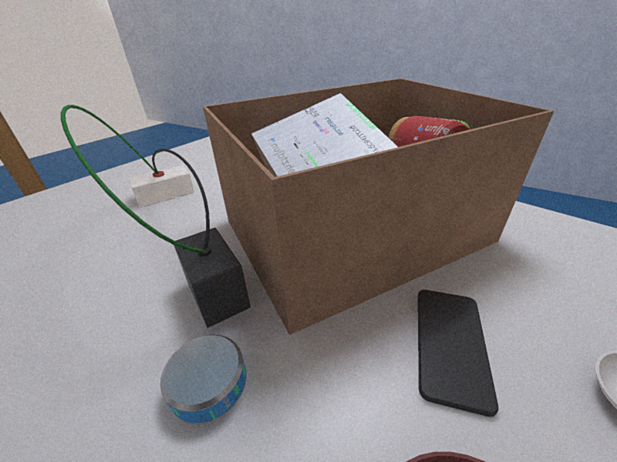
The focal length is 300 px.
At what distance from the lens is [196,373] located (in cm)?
31.5

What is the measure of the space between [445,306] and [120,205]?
40.7 cm

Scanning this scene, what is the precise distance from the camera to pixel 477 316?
1.292 ft

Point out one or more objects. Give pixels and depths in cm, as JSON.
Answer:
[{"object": "can", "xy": [203, 378], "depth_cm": 31.1}, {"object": "phone", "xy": [453, 354], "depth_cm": 35.2}]

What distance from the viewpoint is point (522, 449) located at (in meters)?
0.282

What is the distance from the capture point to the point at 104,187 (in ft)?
0.992

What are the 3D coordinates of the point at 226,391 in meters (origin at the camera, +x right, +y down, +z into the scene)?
(-0.082, 0.160, 0.301)

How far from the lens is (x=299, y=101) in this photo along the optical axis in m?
0.543

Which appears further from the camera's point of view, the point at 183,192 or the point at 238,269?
the point at 183,192

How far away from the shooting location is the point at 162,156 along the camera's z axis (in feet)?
2.955

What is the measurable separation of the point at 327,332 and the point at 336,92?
1.407ft

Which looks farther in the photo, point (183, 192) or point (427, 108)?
point (183, 192)

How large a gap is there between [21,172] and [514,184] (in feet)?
4.694

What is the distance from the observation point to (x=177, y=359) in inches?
12.93

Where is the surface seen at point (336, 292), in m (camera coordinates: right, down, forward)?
(0.036, 0.078, 0.388)

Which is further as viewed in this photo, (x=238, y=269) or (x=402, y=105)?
(x=402, y=105)

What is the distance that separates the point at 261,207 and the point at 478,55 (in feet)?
8.852

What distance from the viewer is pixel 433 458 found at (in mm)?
246
